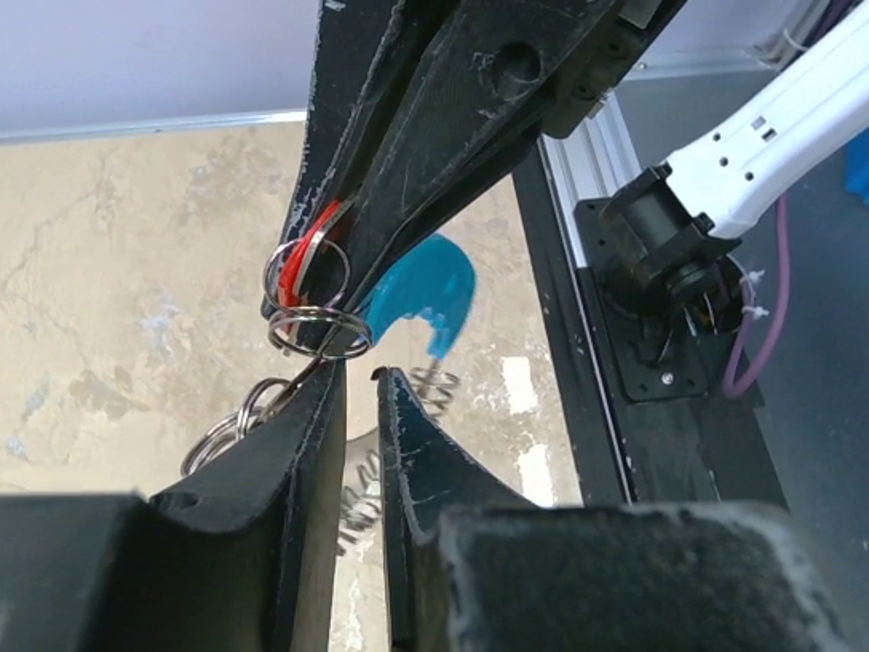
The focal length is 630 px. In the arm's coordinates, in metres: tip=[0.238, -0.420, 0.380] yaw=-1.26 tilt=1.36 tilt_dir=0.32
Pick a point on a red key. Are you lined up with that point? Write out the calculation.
Red key: pixel (309, 250)
Where the gripper would land if lowered vertically: (402, 548)
Error right in the picture ≈ -0.007 m
Error up in the picture ≈ 0.013 m
Picture right, in the arm's axes = (cos(yaw), sin(yaw)) = (cos(-1.26), sin(-1.26)) = (0.306, -0.952)
Picture up, in the arm's axes = (-sin(yaw), cos(yaw)) = (0.952, 0.306)
Move = error right * picture right + error up * picture up = -0.007 * (0.306, -0.952) + 0.013 * (0.952, 0.306) = (0.010, 0.011) m
Target = tip + move = (0.238, -0.420) + (0.010, 0.011) = (0.248, -0.409) m
Distance to move = sqrt(0.010^2 + 0.011^2) = 0.015 m
Lined up (within 0.02 m)? 0.015 < 0.02, so yes
